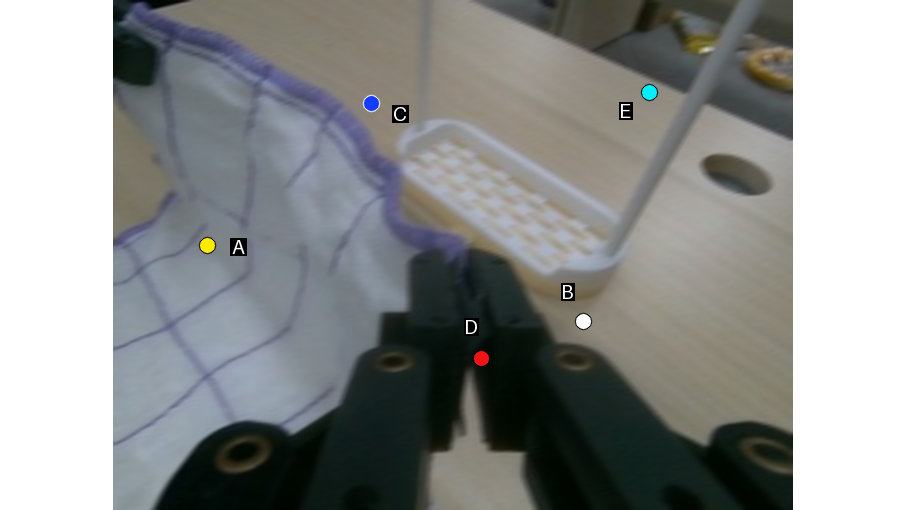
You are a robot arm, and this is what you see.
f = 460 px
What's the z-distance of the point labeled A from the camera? about 0.266 m
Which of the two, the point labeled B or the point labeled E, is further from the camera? the point labeled E
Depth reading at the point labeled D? about 0.086 m
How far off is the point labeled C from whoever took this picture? about 0.391 m
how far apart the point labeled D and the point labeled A about 0.238 m
